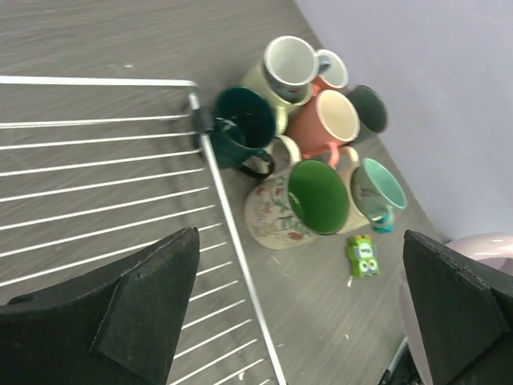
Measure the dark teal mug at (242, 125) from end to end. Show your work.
Actual size ~ 12.0 cm
Edges: (241, 172), (244, 86)
Apparent size = sqrt((244 - 241)**2 + (172 - 86)**2) = 86 px
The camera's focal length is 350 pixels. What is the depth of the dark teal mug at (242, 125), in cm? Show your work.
Depth = focal length * actual size / apparent size = 350 * 12.0 / 86 = 48.8 cm
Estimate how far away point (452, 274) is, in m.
0.099
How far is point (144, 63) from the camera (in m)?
0.464
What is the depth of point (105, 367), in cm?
8.1
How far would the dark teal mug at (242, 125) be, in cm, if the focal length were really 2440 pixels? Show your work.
Depth = focal length * actual size / apparent size = 2440 * 12.0 / 86 = 340.5 cm
